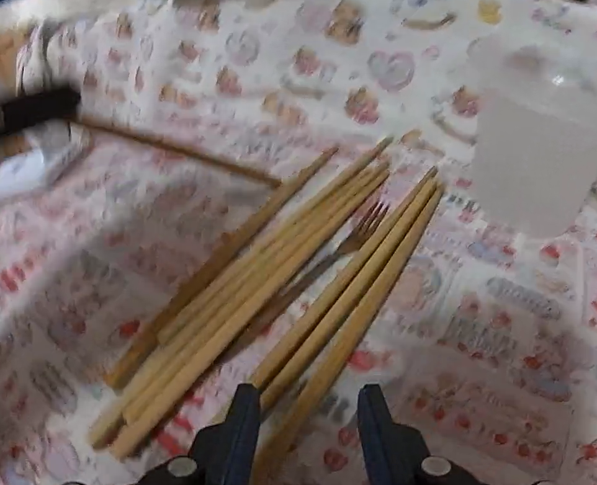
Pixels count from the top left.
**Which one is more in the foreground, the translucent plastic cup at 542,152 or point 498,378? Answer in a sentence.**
Of point 498,378 and the translucent plastic cup at 542,152, the one nearer the lens is point 498,378.

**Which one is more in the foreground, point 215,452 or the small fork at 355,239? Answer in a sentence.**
Of the small fork at 355,239 and point 215,452, the one nearer the lens is point 215,452.

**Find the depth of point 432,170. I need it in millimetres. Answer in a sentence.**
Point 432,170 sits 259 millimetres from the camera.

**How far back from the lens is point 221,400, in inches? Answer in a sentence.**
Along the camera's viewing axis, point 221,400 is 5.5 inches out.

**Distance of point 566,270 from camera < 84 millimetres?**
no

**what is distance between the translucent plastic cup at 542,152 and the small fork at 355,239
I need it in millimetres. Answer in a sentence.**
The straight-line distance between the translucent plastic cup at 542,152 and the small fork at 355,239 is 113 millimetres.

